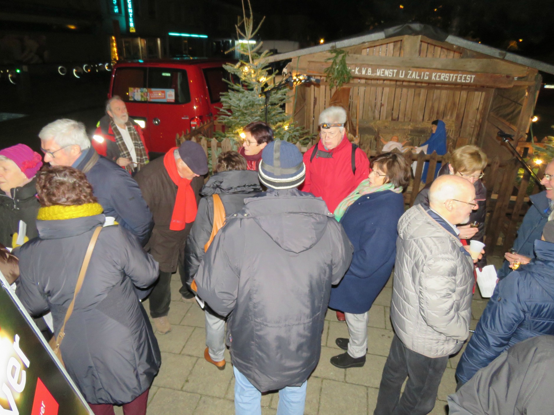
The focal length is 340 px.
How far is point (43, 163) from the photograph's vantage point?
137 inches

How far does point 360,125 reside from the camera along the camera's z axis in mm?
8591

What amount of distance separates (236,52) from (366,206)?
31731mm

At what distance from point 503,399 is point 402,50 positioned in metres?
7.15

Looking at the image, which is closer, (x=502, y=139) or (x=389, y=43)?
(x=502, y=139)

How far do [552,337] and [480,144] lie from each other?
8157mm

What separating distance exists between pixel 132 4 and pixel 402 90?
25406 millimetres

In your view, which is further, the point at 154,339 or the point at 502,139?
the point at 502,139

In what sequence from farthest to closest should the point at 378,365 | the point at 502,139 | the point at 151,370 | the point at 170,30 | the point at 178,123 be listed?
the point at 170,30 → the point at 178,123 → the point at 502,139 → the point at 378,365 → the point at 151,370

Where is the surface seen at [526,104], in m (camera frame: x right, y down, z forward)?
(4.91, -2.04, 6.57)

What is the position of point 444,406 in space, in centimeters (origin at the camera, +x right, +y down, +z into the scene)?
(142, 168, 282)

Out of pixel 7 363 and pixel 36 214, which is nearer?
pixel 7 363

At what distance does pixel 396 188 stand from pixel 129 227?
2240 millimetres

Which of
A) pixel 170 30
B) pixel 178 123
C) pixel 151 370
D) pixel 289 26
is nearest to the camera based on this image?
pixel 151 370

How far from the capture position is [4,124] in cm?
1268

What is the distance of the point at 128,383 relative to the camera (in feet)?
7.15

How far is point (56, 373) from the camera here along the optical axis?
1565mm

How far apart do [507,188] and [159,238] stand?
4.70 metres

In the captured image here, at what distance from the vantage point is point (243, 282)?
1811 mm

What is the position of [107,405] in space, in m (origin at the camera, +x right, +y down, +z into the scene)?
(-1.20, 1.39, 2.39)

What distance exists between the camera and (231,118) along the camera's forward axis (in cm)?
549

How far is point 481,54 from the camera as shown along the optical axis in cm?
655

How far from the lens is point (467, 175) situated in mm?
2882
